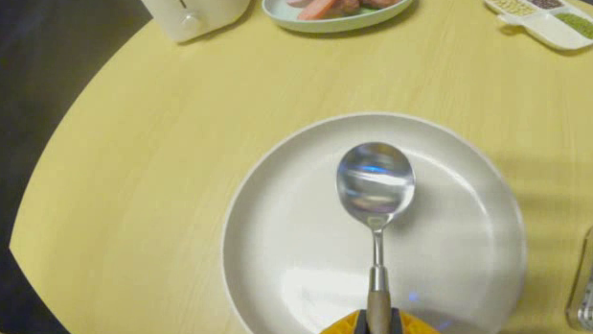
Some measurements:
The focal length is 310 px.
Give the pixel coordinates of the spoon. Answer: (x=376, y=200)
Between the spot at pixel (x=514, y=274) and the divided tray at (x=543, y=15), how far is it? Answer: I'd say 15.8 in.
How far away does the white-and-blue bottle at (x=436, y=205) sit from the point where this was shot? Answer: I can't spot any white-and-blue bottle.
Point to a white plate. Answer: (x=283, y=262)
